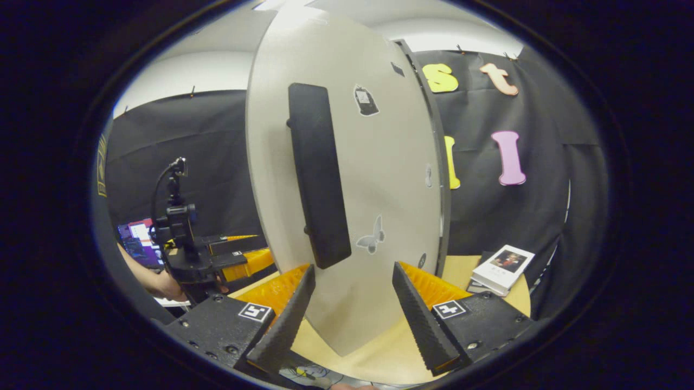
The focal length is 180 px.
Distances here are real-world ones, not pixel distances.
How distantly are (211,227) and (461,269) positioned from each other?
1.40 meters

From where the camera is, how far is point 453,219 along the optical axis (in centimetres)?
67.9

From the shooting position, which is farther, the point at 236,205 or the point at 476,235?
the point at 236,205

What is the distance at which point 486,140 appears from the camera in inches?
22.64

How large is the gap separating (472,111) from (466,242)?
2.456 feet

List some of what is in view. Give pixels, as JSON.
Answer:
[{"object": "dark bar handle", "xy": [317, 173]}, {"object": "cabinet door", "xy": [390, 179]}]

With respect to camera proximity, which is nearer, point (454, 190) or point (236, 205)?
point (454, 190)

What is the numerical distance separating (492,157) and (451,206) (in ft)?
1.11

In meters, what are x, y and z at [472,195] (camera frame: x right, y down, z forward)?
(0.554, -0.017, 0.629)

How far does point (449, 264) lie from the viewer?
59.5cm

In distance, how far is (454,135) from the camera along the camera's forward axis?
668 mm

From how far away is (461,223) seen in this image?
66.5cm

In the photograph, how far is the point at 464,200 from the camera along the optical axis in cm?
65.0

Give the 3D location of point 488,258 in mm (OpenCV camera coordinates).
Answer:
(553, 263, 474)

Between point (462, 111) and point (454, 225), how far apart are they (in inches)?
25.63

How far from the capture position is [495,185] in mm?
567

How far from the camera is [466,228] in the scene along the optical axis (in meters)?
0.66
